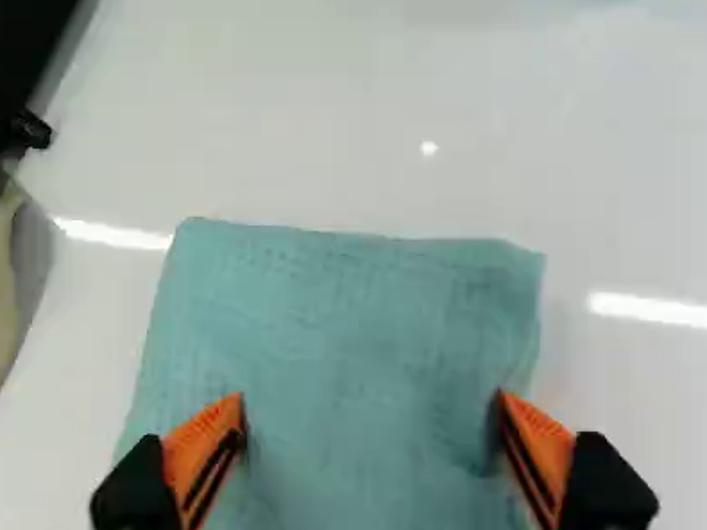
<question>What's the camera depth reading for the spot at pixel (582, 76)?
[a] 2.6 cm
[b] 5.7 cm
[c] 12.3 cm
[d] 26.4 cm</question>
<answer>d</answer>
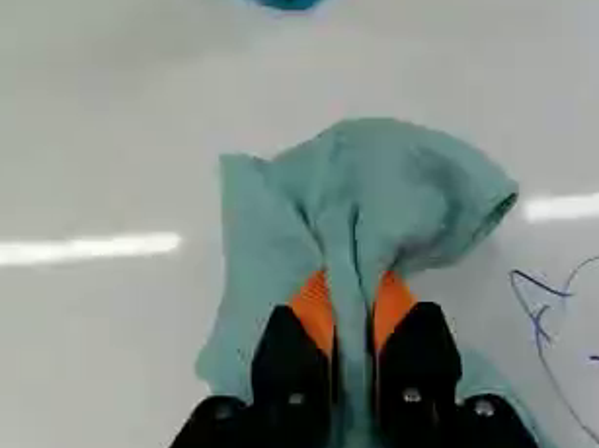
<question>What's the camera depth reading for the green towel @ (381, 184)?
[a] 19.0 cm
[b] 41.1 cm</question>
<answer>a</answer>
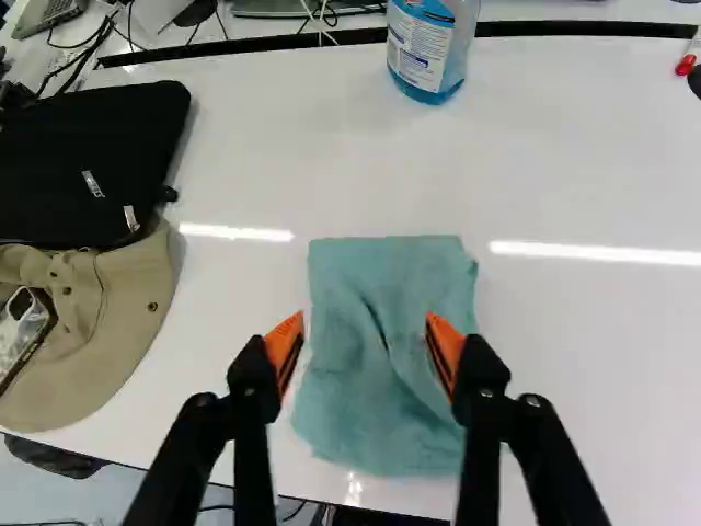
<question>What's the camera depth reading for the towel @ (383, 416)?
[a] 22.8 cm
[b] 3.9 cm
[c] 7.1 cm
[d] 12.7 cm</question>
<answer>a</answer>
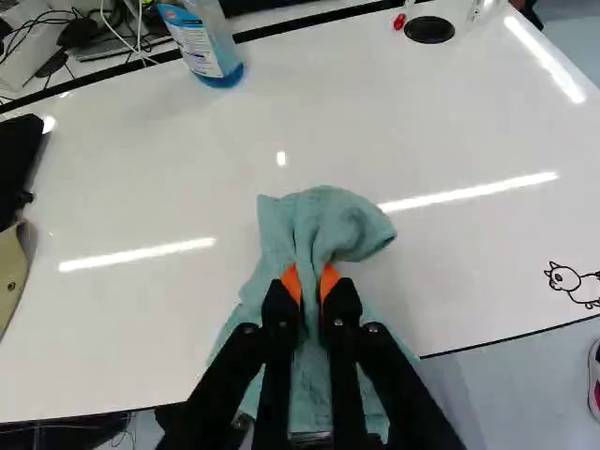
<question>What's the camera depth reading for the spot at pixel (338, 198)?
[a] 19.5 cm
[b] 9.5 cm</question>
<answer>a</answer>
